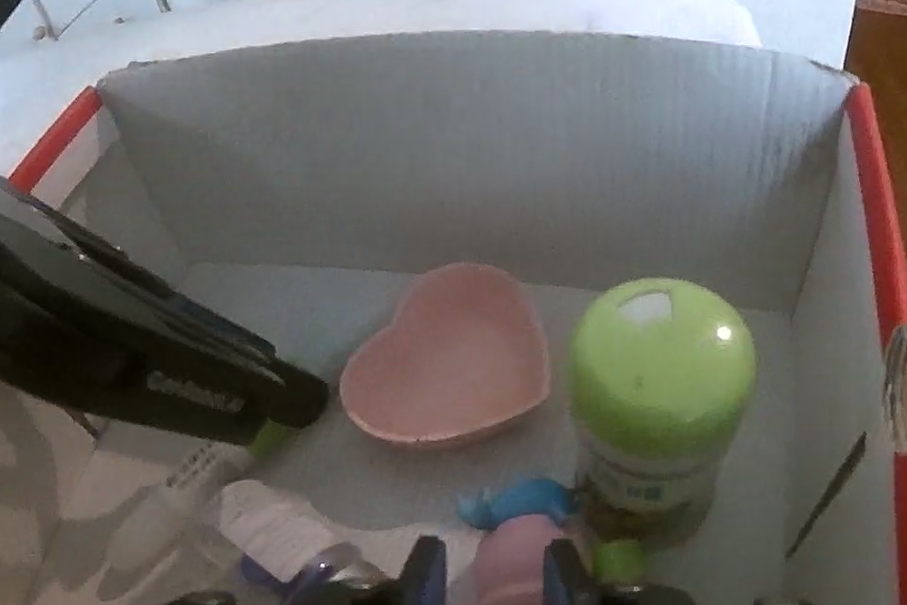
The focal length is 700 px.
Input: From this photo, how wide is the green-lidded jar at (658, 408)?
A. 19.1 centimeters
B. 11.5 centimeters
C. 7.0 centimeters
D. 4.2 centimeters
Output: D
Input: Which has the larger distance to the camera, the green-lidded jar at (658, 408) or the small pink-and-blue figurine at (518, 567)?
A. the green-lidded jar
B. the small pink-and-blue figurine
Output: B
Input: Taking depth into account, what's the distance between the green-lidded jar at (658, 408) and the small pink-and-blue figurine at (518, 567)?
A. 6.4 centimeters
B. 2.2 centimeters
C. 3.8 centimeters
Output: A
